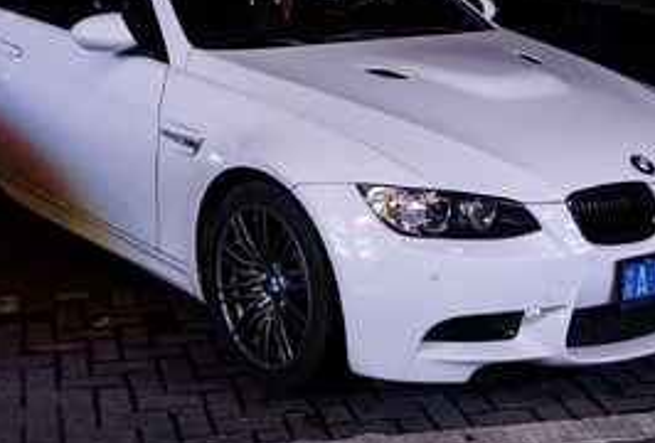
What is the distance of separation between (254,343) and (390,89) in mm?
991

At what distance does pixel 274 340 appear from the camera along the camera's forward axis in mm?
4521

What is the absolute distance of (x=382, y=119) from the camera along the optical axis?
4.33m

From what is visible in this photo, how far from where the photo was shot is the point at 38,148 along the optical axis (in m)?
5.65

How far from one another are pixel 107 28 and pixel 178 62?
0.30 m

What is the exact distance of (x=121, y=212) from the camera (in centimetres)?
516

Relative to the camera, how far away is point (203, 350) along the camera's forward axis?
502 centimetres

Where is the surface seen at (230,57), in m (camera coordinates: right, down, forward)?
(-0.36, -0.60, 4.82)

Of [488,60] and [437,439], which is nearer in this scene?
[437,439]

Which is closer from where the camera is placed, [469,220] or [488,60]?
[469,220]

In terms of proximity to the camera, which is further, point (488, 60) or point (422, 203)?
point (488, 60)

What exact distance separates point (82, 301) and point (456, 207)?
2.02m

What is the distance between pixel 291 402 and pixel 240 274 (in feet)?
1.53

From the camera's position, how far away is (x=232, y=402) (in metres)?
4.55

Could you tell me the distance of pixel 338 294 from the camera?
420 centimetres

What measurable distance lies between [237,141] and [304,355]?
0.75 metres

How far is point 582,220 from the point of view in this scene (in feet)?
13.8

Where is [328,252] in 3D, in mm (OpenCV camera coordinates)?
(4, 95, 4171)

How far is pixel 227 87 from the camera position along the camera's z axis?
15.3 feet

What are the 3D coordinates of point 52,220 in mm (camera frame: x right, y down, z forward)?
(-1178, -8, 5718)

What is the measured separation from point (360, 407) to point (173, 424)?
63 centimetres
